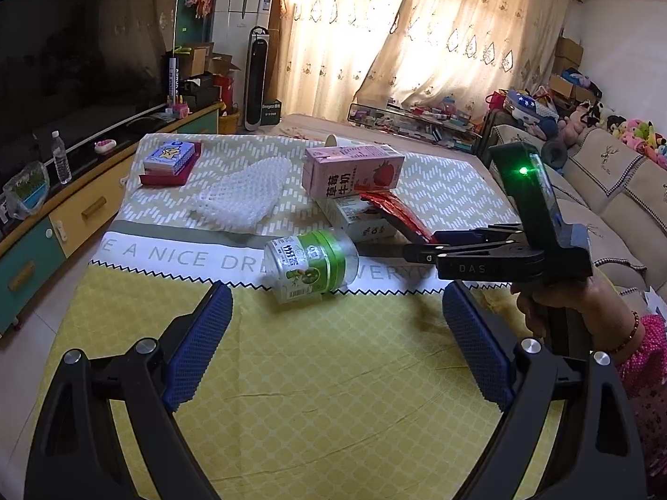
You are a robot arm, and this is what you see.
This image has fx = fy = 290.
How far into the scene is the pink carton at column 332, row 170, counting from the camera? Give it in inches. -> ~12.0 in.
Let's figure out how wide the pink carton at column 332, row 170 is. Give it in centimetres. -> ~5.5 cm.
